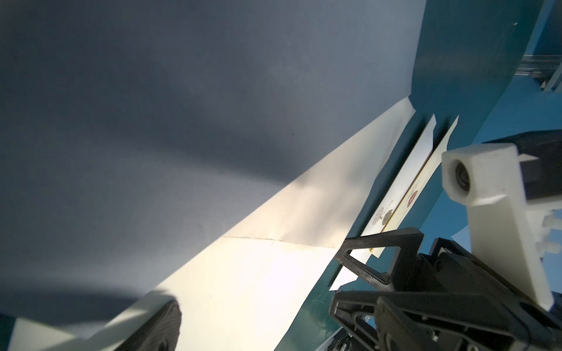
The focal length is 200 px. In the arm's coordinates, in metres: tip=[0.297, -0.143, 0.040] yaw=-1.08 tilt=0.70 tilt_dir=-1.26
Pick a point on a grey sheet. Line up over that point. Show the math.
Grey sheet: at (170, 107)
Going straight down, the gripper lands at: (245, 258)
Offset right in the image ~ -0.018 m
Offset up in the image ~ 0.081 m
Image right, in the arm's axes = (cos(yaw), sin(yaw)) = (cos(-1.08), sin(-1.08)) = (0.471, -0.882)
Image up, in the arm's axes = (-sin(yaw), cos(yaw)) = (0.882, 0.471)
Move = offset right * image right + offset up * image up = -0.018 * (0.471, -0.882) + 0.081 * (0.882, 0.471) = (0.063, 0.054) m
Target = tip + move = (0.297, -0.143) + (0.063, 0.054) = (0.360, -0.089) m
Distance to move = sqrt(0.063**2 + 0.054**2) = 0.083 m
Lined up to begin with (within 0.02 m)? 0.083 >= 0.02, so no
